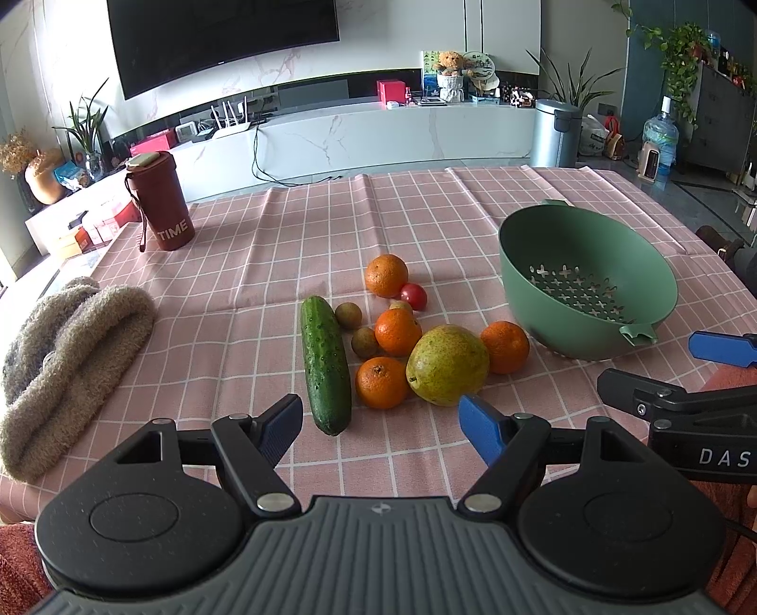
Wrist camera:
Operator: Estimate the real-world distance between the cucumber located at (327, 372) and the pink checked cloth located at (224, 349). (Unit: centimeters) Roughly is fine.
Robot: 14 cm
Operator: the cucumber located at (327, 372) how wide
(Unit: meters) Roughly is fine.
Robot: 0.04 m
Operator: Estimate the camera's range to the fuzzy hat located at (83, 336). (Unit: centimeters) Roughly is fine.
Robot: 28 cm
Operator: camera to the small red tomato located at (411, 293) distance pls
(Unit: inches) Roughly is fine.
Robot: 14 in
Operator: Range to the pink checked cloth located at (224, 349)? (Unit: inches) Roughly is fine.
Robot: 13 in
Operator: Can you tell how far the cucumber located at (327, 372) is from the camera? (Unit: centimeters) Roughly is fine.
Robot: 27 cm
